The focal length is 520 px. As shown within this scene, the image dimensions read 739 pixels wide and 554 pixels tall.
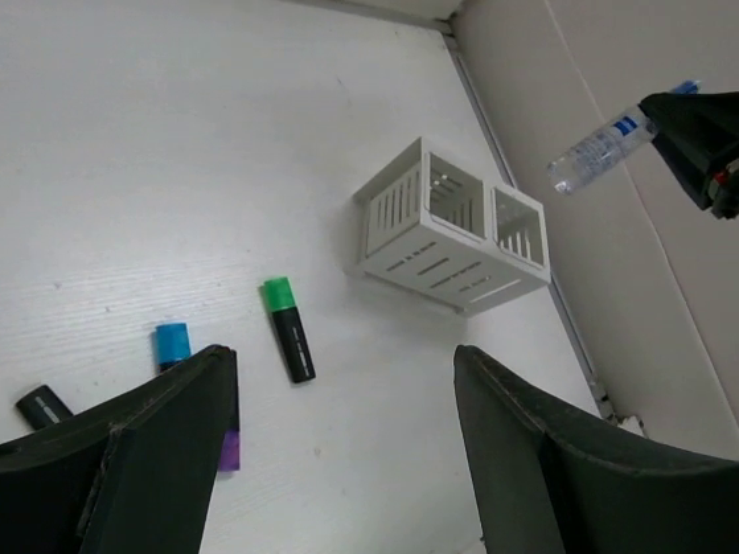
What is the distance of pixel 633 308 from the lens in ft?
2.539

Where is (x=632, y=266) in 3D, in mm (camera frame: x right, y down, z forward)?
(388, -15, 766)

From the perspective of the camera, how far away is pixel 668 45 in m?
0.685

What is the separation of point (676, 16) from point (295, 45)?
486mm

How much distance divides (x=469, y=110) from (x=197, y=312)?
0.563 metres

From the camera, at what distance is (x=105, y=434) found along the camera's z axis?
0.081 metres

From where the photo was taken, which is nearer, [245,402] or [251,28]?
[245,402]

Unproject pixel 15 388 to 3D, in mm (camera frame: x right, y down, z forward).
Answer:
(-256, 80, 362)

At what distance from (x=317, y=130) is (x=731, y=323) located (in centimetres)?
59.4

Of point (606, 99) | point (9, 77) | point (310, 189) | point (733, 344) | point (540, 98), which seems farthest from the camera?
point (540, 98)

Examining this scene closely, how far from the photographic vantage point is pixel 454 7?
0.880m

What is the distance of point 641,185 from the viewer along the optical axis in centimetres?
73.8

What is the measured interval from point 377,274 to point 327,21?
0.370 meters

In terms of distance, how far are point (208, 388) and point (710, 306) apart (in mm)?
763

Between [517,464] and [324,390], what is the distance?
0.432m

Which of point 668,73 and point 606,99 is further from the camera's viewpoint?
point 606,99

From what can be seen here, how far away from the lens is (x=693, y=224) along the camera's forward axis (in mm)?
698

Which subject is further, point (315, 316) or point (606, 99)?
point (606, 99)

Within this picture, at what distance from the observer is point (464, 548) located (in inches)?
21.20

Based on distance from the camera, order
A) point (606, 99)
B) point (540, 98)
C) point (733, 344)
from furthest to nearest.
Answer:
1. point (540, 98)
2. point (606, 99)
3. point (733, 344)

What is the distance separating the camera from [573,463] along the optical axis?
0.067 metres

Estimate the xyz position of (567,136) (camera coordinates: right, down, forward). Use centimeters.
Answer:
(30.4, -21.5, 80.5)

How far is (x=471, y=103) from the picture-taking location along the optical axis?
2.813 feet
